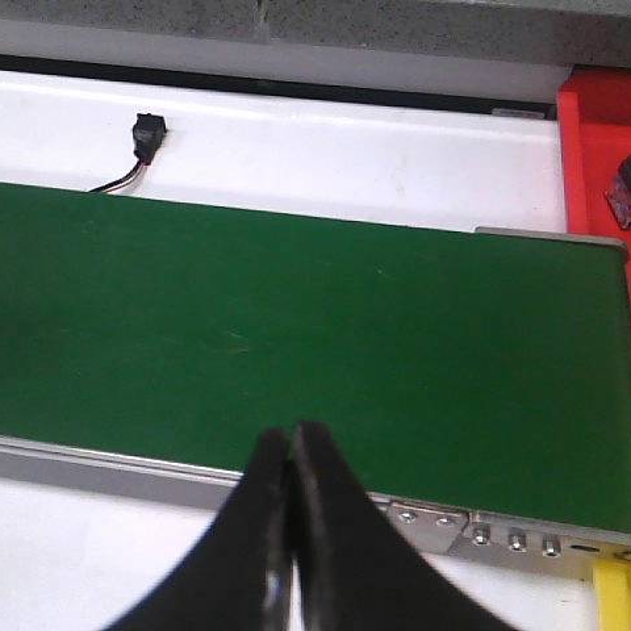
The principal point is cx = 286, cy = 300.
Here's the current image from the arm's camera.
### Find x, y, z, in millimetres, such that the small black connector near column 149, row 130 is at the fingertip point plus (x, y, z) along the camera axes x right, y down, z forward.
(-104, -157, 363)

